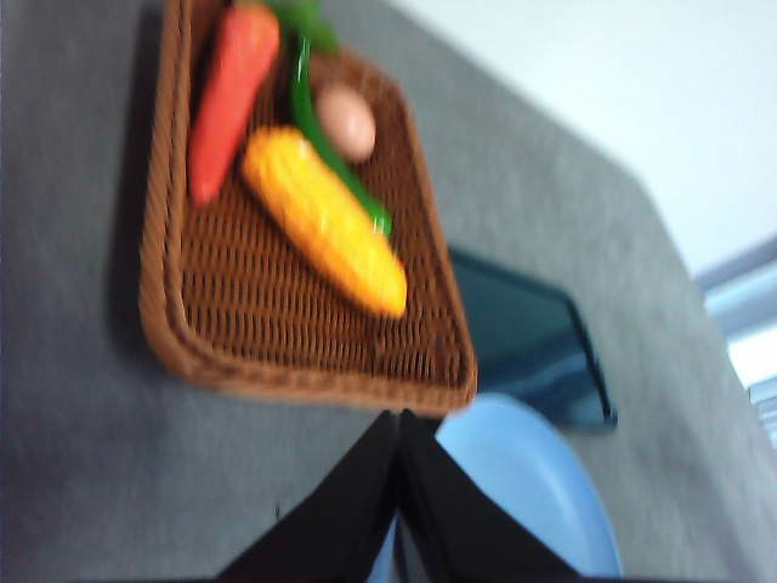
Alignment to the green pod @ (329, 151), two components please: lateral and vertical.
Left 5.0 centimeters, up 2.8 centimeters.
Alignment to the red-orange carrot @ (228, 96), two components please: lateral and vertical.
Left 10.1 centimeters, up 6.5 centimeters.
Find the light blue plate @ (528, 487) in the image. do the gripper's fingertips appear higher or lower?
Higher.
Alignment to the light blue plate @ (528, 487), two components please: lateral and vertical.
Right 9.8 centimeters, down 21.5 centimeters.
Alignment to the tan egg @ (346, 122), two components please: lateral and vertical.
Left 3.9 centimeters, up 4.6 centimeters.
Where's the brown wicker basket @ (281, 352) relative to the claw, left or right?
Left.
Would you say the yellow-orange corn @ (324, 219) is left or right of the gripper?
Left.
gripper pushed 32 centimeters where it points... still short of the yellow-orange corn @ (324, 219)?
No.
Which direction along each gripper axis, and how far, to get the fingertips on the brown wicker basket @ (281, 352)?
Left 6.7 centimeters, down 6.9 centimeters, forward 17.3 centimeters.
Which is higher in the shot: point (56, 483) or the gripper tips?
The gripper tips.
